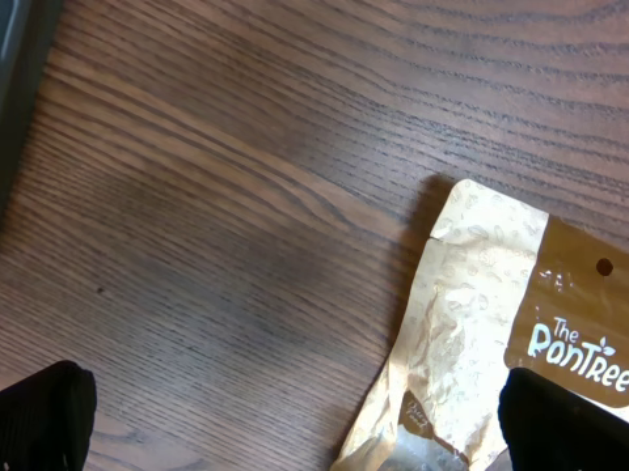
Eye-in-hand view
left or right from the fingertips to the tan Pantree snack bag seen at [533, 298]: Right
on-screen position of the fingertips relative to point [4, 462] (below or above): Above
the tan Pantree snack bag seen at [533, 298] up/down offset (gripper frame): Down 3 cm
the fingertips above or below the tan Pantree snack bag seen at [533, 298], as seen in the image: Below
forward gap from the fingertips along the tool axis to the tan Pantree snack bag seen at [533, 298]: 7 cm
